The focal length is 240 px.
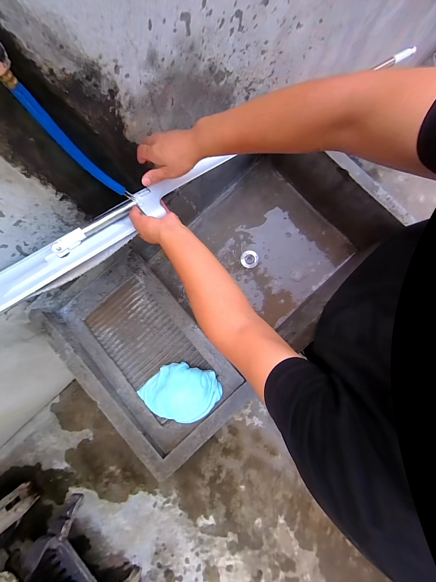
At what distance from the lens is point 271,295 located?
2.456 feet

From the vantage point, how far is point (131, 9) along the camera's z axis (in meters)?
0.309

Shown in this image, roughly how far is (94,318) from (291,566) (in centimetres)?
158.1

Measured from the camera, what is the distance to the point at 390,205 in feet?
1.870

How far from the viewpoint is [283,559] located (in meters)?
1.188

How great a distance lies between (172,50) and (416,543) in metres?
0.626

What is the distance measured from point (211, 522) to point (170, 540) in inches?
9.16

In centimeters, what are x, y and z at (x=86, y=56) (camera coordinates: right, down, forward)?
(-17.5, -31.2, 31.4)

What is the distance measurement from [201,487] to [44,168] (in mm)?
1561

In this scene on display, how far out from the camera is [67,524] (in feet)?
3.673

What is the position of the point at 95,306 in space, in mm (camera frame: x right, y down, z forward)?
(-330, 42, 633)

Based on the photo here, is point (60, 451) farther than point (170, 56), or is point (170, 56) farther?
point (60, 451)

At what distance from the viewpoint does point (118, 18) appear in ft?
1.007

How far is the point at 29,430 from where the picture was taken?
4.239 ft

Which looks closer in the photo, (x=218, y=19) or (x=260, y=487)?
(x=218, y=19)

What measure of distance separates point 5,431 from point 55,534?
55.8 cm

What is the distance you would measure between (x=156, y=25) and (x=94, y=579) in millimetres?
1978

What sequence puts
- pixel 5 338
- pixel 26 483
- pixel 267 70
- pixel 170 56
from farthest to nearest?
pixel 26 483 > pixel 5 338 > pixel 267 70 > pixel 170 56

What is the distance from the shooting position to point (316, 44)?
0.591 m

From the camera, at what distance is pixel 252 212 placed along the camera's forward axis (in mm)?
794

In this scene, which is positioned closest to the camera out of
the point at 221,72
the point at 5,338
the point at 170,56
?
the point at 170,56

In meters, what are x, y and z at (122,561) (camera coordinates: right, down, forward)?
(-0.486, 1.369, 1.192)
